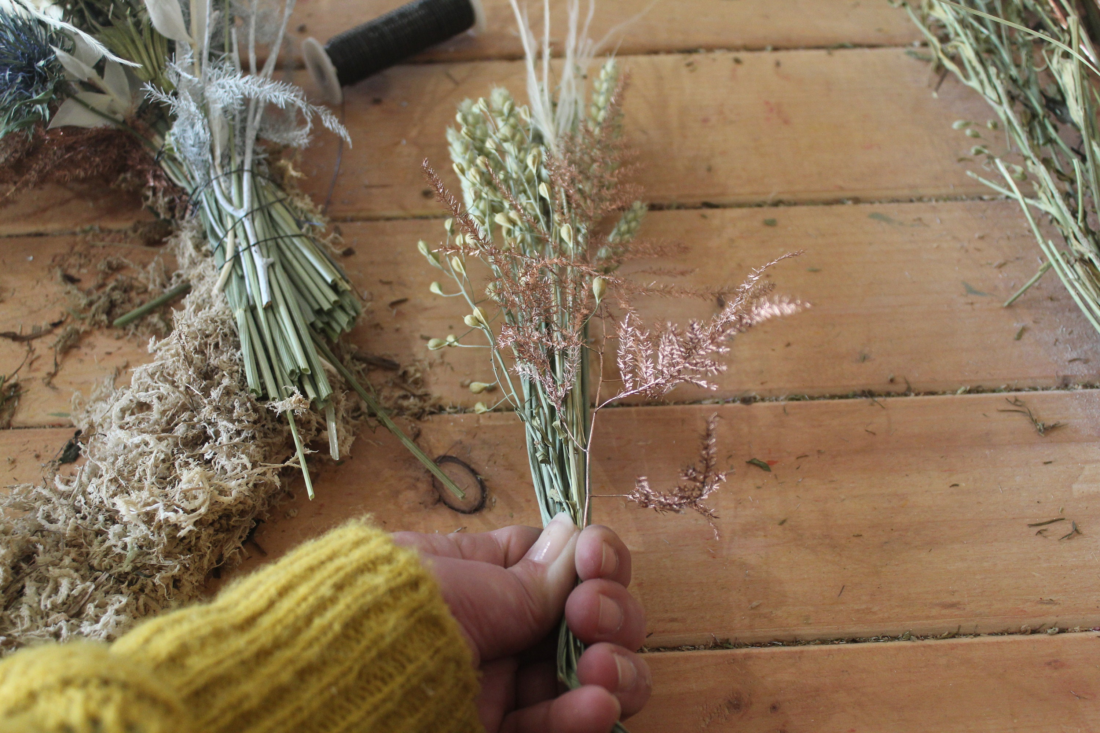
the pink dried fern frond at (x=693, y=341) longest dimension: 11.3 cm
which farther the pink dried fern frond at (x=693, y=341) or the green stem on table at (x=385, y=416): the green stem on table
